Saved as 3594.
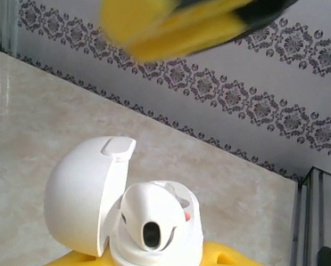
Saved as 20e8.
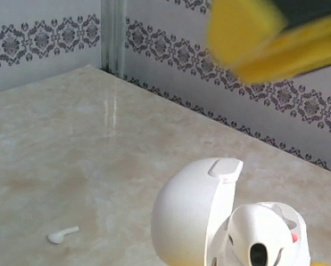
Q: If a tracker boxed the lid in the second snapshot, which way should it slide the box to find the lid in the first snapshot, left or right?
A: left
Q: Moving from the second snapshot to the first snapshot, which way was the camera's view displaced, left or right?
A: right
